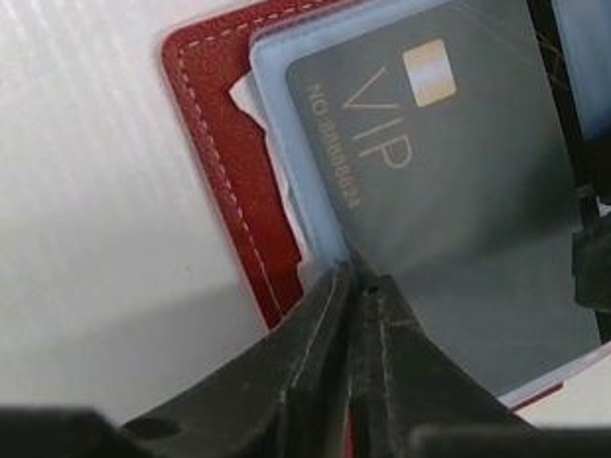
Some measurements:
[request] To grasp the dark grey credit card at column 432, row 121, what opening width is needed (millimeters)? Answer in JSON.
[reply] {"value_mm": 48}
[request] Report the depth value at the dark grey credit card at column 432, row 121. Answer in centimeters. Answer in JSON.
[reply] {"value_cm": 14.7}
